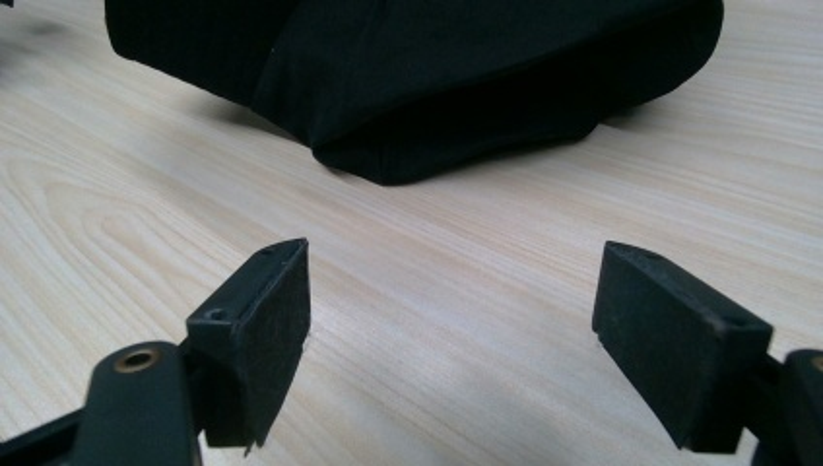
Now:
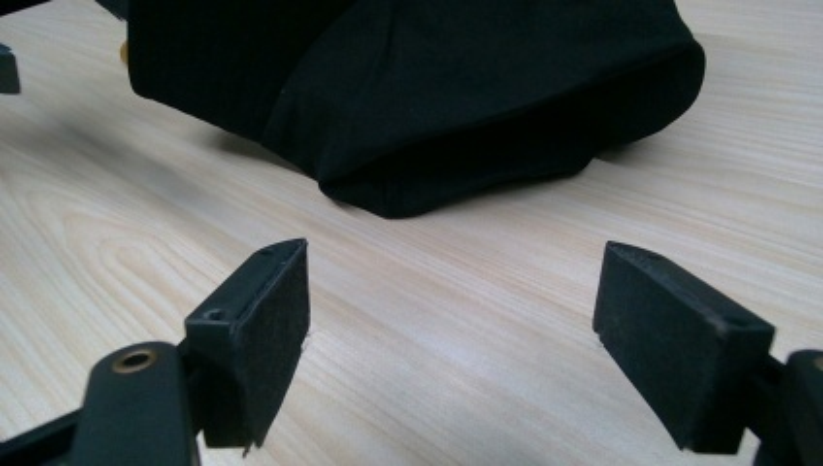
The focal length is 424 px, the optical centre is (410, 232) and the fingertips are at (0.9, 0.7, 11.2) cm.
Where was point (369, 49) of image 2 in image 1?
[364, 3]
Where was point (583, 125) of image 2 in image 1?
[589, 87]
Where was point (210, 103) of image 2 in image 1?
[196, 65]
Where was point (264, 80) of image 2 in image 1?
[254, 39]
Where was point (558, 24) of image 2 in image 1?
out of view
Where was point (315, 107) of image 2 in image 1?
[307, 66]
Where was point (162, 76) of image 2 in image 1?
[144, 35]
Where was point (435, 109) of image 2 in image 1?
[434, 66]
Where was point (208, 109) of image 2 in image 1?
[194, 71]
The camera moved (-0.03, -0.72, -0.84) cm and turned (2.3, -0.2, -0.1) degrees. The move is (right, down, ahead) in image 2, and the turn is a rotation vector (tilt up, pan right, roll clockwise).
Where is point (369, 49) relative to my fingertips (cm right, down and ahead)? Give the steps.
Same point in image 1: (364, 3)
Lens distortion: small
Without the rotation = (364, 3) rotated by (-2.3, 0.2, 0.1) degrees = (367, 25)
Disparity in y = 25 - 49 = -24 px
Pixels from centre = 25 - 232 = -207 px
Depth = (focal length * move down - pixels from centre * move ahead) / disparity = (424 * (-0.72) - (-207) * (-0.84)) / (-24) = (-305.28 - 173.88) / (-24) = -479.16 / (-24) = 20.0 cm
Right of the camera = (x - centre x) * depth / focal length = (369 - 410) * 20.0 / 424 = -1.9 cm
Down from the camera = (y - centre y) * depth / focal length = (49 - 232) * 20.0 / 424 = -8.6 cm
Offset = (right, down, depth) - fingertips = (-1.9, -8.6, 20.0) - (0.9, 0.7, 11.2) = (-2.8, -9.3, 8.8) cm
Would closing now pinch that exact spot? no
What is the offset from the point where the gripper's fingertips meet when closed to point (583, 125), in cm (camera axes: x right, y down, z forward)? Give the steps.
Same point in image 1: (589, 87)
Lens distortion: small
Without the rotation = (589, 87) rotated by (-2.3, 0.2, 0.1) degrees = (589, 106)
Disparity in y = 106 - 125 = -19 px
Pixels from centre = 106 - 232 = -126 px
Depth = (focal length * move down - pixels from centre * move ahead) / disparity = (424 * (-0.72) - (-126) * (-0.84)) / (-19) = (-305.28 - 105.84) / (-19) = -411.12 / (-19) = 21.6 cm
Right of the camera = (x - centre x) * depth / focal length = (583 - 410) * 21.6 / 424 = 8.8 cm
Down from the camera = (y - centre y) * depth / focal length = (125 - 232) * 21.6 / 424 = -5.5 cm
Offset = (right, down, depth) - fingertips = (8.8, -5.5, 21.6) - (0.9, 0.7, 11.2) = (7.9, -6.2, 10.4) cm
Would closing now pinch that exact spot? no
